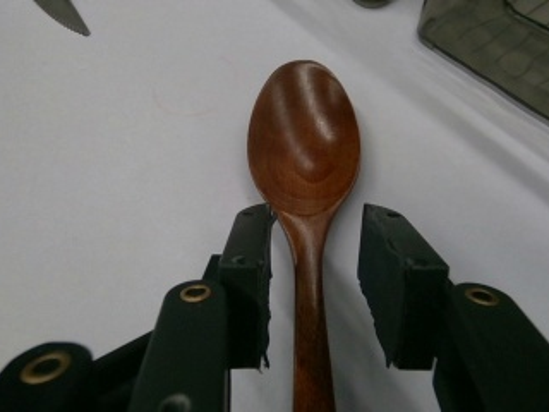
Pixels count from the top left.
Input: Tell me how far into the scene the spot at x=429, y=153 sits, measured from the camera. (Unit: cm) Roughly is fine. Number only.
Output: 14
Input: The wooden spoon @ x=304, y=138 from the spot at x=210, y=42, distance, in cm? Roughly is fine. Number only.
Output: 9
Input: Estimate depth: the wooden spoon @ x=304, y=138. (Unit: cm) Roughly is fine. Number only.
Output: 12
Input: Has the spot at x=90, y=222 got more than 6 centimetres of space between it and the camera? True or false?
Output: true
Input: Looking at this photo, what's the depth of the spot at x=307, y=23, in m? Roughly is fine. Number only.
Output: 0.18
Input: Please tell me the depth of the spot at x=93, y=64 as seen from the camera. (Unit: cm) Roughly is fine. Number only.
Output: 18
